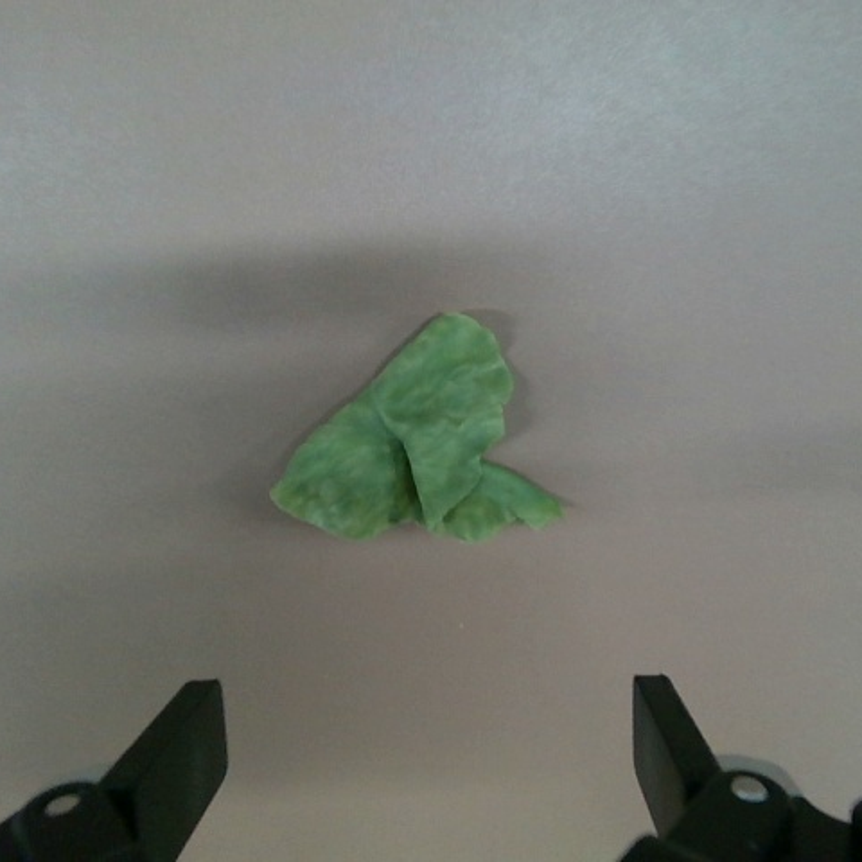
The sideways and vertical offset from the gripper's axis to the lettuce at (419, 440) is 1.3 centimetres left and 4.0 centimetres up.
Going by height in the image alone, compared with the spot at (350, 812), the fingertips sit higher.
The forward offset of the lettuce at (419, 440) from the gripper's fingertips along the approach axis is 14.5 centimetres.
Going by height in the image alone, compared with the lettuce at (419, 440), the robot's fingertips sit lower.
